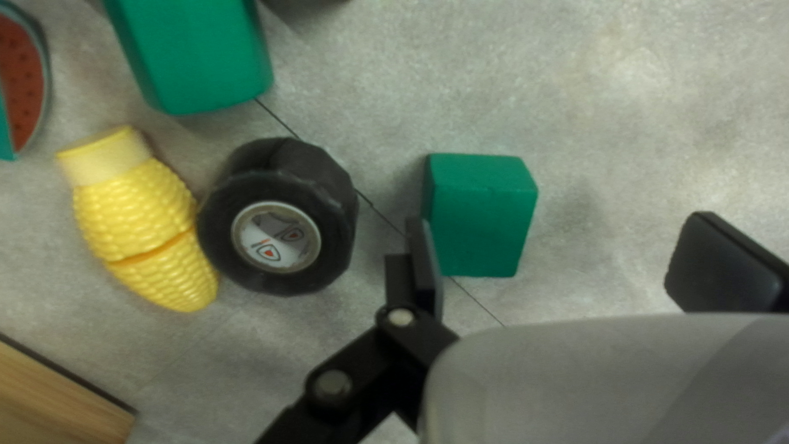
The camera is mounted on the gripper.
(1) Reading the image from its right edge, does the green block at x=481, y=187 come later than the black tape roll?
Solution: no
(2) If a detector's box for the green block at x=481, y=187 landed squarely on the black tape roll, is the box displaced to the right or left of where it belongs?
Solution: left
